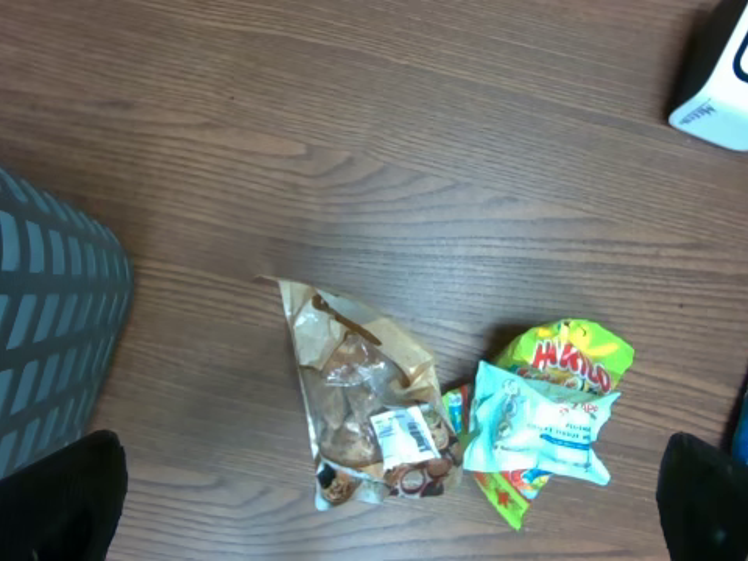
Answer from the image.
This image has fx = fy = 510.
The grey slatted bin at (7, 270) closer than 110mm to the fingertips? No
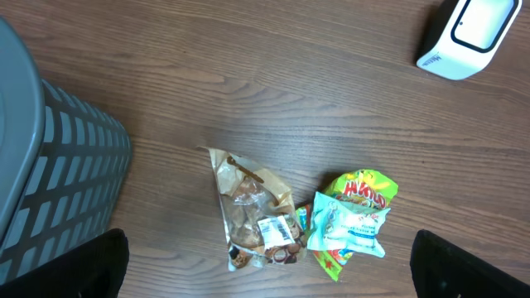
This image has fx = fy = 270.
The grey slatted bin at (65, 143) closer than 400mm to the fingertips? Yes
